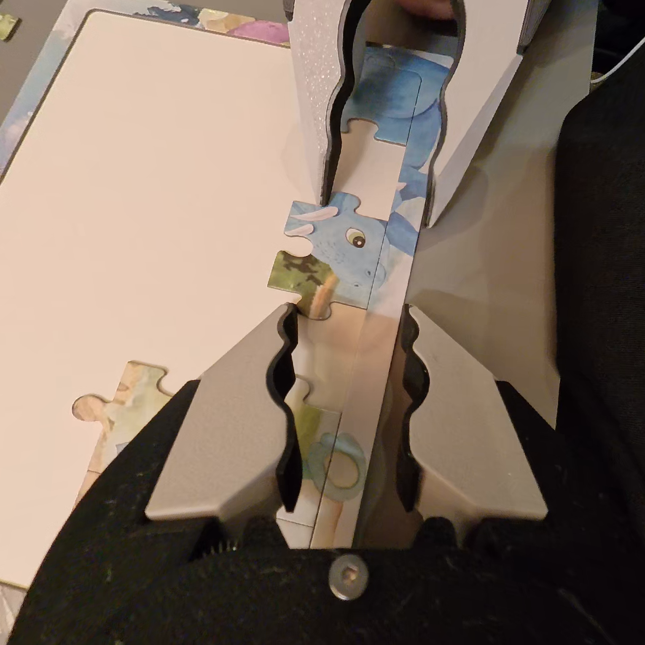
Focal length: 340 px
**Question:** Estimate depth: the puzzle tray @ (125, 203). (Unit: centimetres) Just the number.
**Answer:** 17.8

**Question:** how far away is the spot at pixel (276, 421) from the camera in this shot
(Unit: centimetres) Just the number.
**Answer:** 8.1

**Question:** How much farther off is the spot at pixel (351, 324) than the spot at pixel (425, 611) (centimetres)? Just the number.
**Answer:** 10.9

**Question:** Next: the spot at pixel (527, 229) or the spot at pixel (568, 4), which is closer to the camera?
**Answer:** spot at pixel (527, 229)

